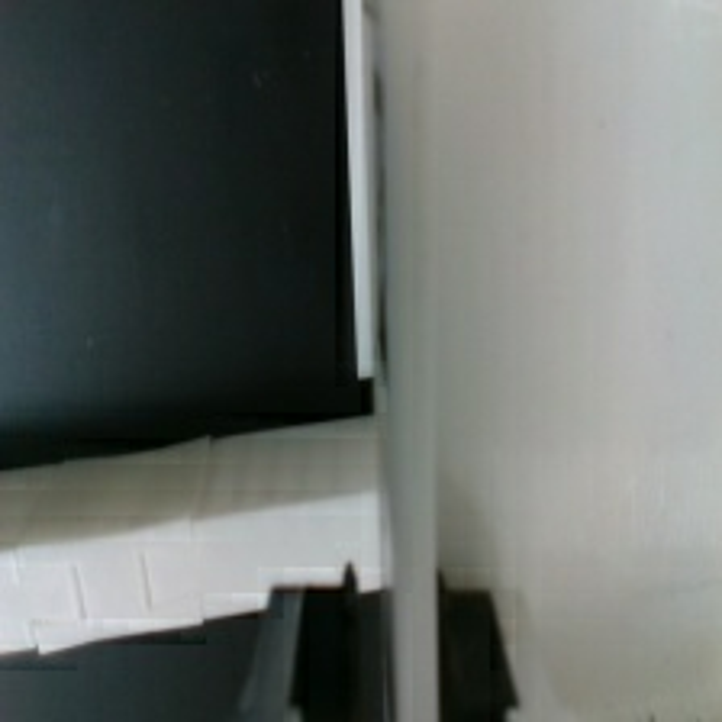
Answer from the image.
### Distance of the spot at pixel <40, 514> from the lens?
It's roughly 16.2 cm from the lens.

### i need the depth for the spot at pixel <182, 107>
Around 15.6 cm.

### depth from camera for the spot at pixel <178, 556>
Maybe 15.6 cm.

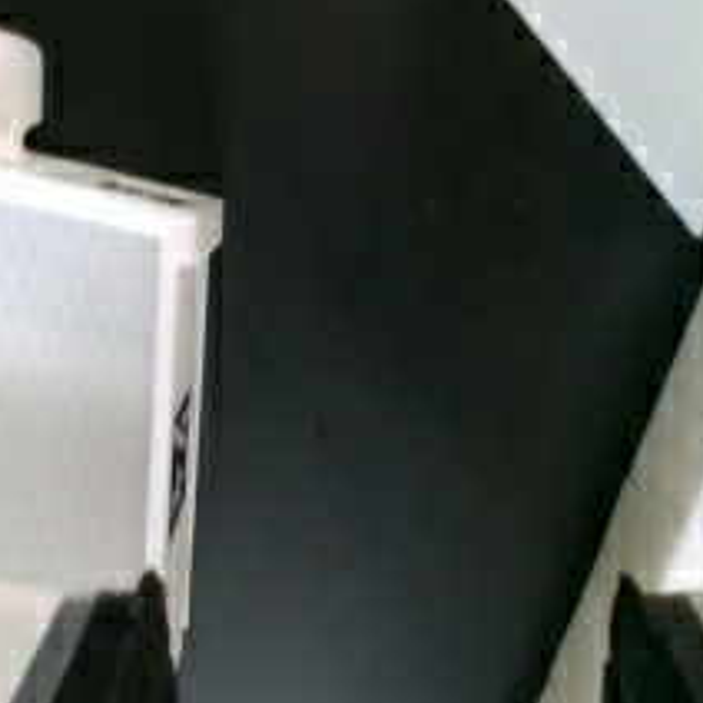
### Distance of the spot at pixel <585, 495> from the lens?
It's roughly 19.2 cm from the lens.

### i need the depth for the spot at pixel <140, 535>
Around 17.7 cm.

### depth from camera for the spot at pixel <8, 167>
Maybe 12.4 cm.

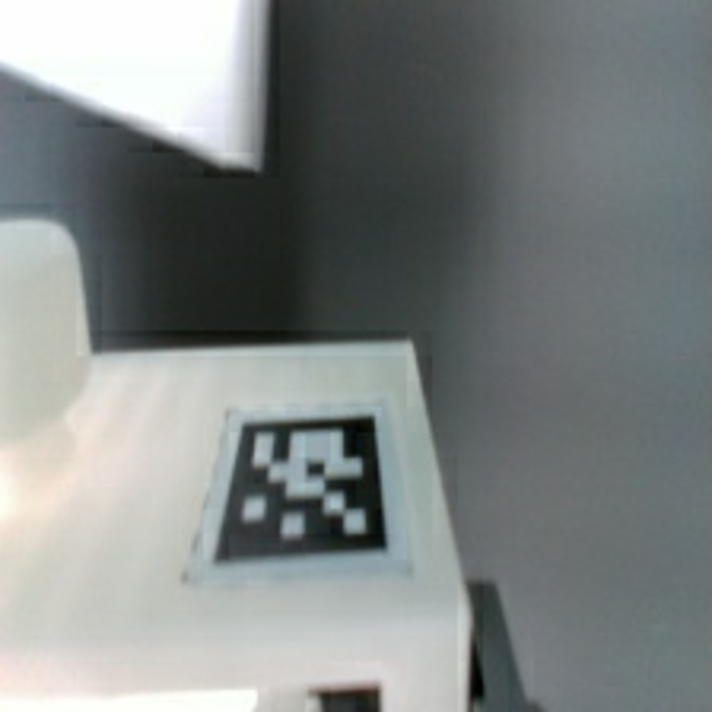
### Distance of the spot at pixel <354, 141> from the lens?
It's roughly 12.7 cm from the lens.

### i need the depth for the spot at pixel <688, 125>
Around 13.2 cm.

### depth from camera for the spot at pixel <179, 259>
Maybe 12.9 cm.

